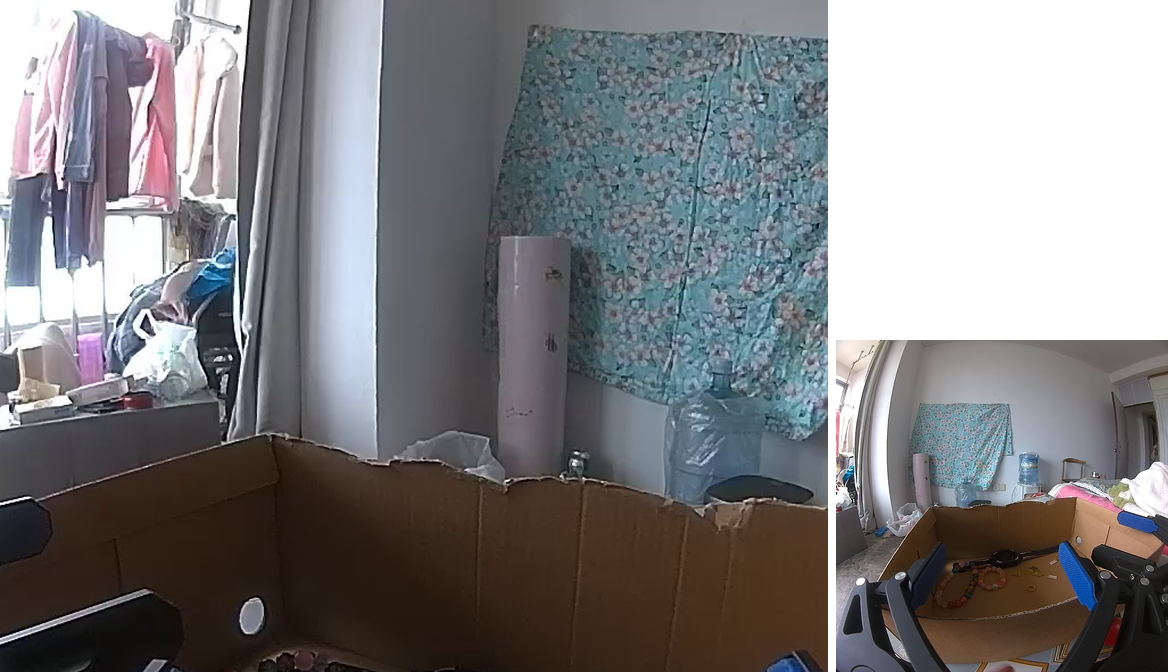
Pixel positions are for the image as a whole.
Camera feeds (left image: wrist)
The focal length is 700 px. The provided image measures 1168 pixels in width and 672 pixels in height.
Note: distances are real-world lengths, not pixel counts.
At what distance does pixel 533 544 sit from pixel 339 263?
1.851m

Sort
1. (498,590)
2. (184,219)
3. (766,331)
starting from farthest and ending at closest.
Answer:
(184,219) > (766,331) > (498,590)

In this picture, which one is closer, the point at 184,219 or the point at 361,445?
the point at 361,445

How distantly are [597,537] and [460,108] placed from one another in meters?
2.412

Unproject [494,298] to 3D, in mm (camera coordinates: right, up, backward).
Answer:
(298, 145, -2598)

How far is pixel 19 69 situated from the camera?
7.389ft

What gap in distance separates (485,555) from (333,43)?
2.227m

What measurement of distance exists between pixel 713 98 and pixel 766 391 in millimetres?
1080

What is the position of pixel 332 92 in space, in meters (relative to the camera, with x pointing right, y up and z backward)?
(-0.271, 0.813, -2.165)

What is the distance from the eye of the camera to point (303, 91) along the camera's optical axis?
2234mm

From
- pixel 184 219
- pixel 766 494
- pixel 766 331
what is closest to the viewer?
pixel 766 494

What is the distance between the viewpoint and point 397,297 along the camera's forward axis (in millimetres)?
2072

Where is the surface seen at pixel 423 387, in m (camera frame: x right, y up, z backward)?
(0.030, -0.162, -2.170)

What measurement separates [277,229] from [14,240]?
40.29 inches

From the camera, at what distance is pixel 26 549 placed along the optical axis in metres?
0.177

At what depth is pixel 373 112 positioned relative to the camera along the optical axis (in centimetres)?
206.3

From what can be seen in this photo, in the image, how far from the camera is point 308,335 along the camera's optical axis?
2.114m

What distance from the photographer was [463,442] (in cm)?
207.9

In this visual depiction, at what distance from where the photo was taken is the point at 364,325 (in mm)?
1999

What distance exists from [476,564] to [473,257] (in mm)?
2245

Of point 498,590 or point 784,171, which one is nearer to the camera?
point 498,590

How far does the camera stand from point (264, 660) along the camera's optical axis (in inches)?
12.00
